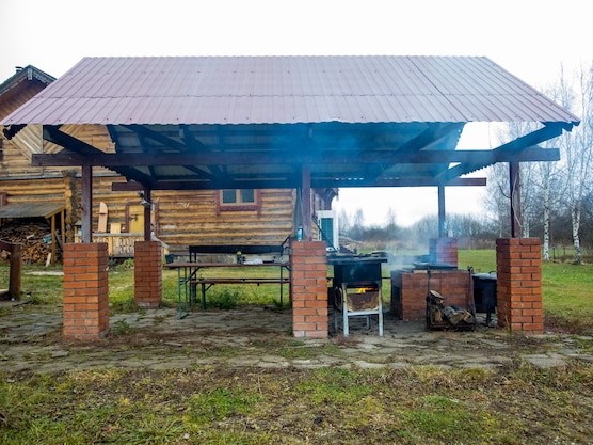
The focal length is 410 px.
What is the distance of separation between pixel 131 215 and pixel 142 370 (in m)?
14.6

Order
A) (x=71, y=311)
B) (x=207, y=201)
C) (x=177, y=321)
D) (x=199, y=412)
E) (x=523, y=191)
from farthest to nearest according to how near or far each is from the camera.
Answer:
(x=523, y=191), (x=207, y=201), (x=177, y=321), (x=71, y=311), (x=199, y=412)

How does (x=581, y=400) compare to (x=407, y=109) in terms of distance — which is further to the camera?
(x=407, y=109)

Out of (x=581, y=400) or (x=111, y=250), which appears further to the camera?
(x=111, y=250)

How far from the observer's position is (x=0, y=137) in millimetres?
19239

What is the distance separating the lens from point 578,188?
21.6 metres

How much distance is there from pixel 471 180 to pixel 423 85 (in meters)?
3.00

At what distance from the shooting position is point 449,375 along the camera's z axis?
3.91 meters

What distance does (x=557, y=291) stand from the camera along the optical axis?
34.7 feet

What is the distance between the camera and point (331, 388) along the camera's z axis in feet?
12.0

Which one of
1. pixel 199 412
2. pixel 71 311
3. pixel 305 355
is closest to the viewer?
pixel 199 412

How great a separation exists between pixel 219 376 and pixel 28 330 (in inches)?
160

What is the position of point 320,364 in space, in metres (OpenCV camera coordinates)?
(0.26, 1.52, 4.38)

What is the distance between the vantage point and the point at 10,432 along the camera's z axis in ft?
9.79

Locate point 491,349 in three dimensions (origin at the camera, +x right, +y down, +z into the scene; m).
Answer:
(2.35, 1.53, 4.86)

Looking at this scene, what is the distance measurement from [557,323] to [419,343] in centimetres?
274

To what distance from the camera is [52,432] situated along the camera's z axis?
116 inches

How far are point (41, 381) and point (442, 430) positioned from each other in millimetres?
3632

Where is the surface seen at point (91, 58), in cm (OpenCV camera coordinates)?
(-378, -302, 769)

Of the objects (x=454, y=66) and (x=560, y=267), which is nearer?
(x=454, y=66)

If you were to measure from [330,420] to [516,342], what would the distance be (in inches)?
131

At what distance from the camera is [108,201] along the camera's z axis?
705 inches

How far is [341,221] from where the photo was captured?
66972 millimetres
